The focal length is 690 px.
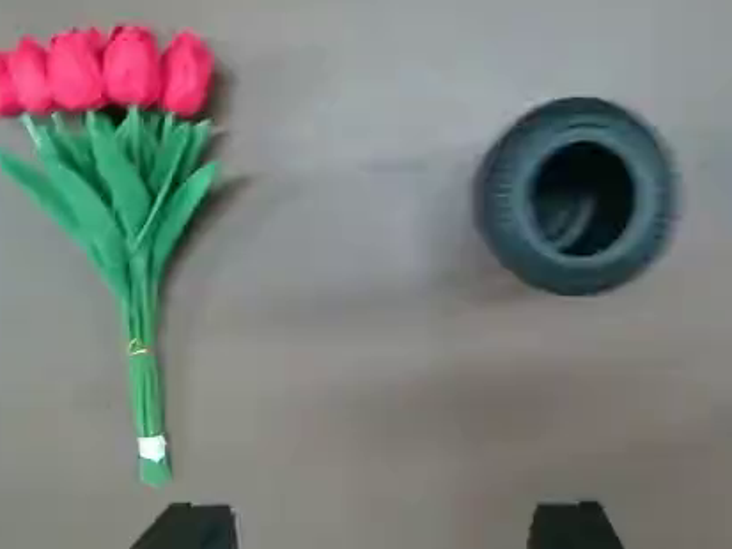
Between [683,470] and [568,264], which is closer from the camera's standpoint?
[568,264]

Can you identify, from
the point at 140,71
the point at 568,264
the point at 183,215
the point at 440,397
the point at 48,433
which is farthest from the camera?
the point at 48,433

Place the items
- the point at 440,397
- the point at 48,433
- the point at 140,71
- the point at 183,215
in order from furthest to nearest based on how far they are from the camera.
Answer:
the point at 48,433
the point at 440,397
the point at 183,215
the point at 140,71

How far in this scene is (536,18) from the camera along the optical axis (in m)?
0.487

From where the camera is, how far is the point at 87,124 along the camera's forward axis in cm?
46.9

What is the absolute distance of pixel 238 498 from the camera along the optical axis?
55.6cm

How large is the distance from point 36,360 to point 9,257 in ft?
0.271

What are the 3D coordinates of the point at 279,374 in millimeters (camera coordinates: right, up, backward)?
(-66, -79, -540)

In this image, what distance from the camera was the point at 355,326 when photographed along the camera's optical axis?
0.528 metres

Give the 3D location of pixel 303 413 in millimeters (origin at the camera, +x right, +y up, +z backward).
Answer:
(-48, -110, -541)

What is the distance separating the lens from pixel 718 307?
492mm

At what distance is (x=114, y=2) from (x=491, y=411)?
41.2 centimetres

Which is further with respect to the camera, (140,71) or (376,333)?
(376,333)

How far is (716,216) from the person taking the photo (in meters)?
0.485

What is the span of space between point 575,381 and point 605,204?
214mm

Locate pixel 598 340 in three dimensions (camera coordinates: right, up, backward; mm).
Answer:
(177, -51, -506)

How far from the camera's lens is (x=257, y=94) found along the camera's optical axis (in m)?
0.517

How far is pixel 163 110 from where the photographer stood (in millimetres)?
480

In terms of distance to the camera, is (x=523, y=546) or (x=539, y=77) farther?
(x=523, y=546)

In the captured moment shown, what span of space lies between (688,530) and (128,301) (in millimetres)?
464

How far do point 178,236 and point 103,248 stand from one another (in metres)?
0.062

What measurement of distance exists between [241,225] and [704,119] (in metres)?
0.350

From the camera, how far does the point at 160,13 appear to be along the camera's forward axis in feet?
1.705
